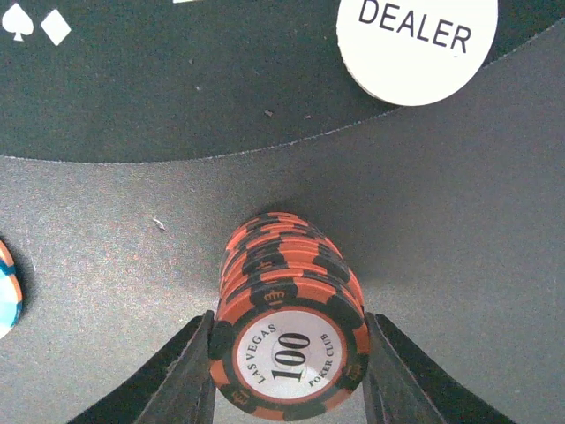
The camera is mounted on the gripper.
Q: In terms of distance from the camera, by what margin does the surface at (x=39, y=193) exceed the surface at (x=319, y=404)?
A: ~1 inch
Q: Tell me how much more distant the surface at (x=499, y=376) is than the surface at (x=308, y=342).
A: ~2 inches
Q: Can you tell if the surface at (x=252, y=228) is more than 8 inches away from the camera? Answer yes or no.
A: no
Q: How far away does the surface at (x=424, y=275) sit from the point where this was shot?
A: ~5 inches
